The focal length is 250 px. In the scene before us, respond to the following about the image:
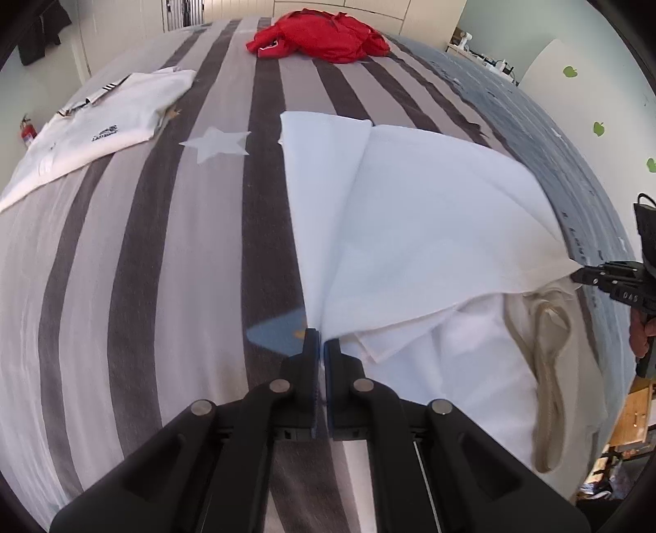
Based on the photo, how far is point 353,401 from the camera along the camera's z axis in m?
0.072

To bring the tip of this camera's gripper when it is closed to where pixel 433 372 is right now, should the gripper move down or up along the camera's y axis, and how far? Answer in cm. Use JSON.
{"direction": "down", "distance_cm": 2.5}

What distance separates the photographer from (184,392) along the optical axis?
0.120 meters

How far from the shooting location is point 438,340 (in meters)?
0.136

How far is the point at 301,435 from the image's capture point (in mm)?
63

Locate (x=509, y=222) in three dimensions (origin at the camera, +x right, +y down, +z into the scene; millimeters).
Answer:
(179, -45, 192)

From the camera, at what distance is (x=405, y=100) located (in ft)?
1.011

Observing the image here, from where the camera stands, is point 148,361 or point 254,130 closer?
point 148,361

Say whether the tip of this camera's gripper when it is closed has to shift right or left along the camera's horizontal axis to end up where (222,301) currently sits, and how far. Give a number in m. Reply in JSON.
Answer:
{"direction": "left", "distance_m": 0.061}

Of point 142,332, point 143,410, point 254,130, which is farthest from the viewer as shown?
point 254,130

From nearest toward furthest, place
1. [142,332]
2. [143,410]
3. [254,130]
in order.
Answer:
[143,410] < [142,332] < [254,130]

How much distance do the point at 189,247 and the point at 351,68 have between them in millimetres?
417

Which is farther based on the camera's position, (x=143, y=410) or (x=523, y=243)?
(x=523, y=243)

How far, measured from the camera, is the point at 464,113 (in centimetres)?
34.1

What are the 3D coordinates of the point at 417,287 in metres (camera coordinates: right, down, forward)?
(0.057, 0.011, 0.145)

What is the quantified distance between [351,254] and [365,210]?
3.6 centimetres

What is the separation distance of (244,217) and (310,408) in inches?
5.62

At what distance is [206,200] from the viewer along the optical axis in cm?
17.6

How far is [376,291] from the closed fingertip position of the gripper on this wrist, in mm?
39

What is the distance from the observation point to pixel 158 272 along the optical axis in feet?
0.484

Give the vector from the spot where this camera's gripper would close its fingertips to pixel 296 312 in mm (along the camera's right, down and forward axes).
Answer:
(-15, -8, 21)

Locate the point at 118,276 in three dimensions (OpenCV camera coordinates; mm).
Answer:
(-149, 6, 140)

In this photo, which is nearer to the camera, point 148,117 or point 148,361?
point 148,361

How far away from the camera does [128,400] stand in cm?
10.8

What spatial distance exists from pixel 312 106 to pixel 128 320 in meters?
0.286

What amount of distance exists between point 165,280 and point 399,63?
607mm
